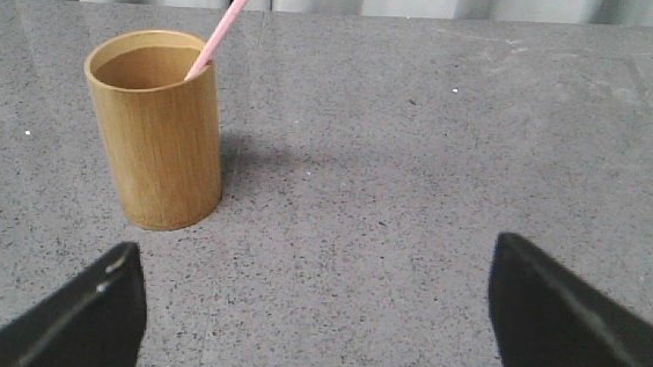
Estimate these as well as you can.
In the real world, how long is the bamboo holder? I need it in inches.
Approx. 6 inches.

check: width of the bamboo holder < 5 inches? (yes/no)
Yes.

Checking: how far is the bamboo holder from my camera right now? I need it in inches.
Approx. 14 inches.

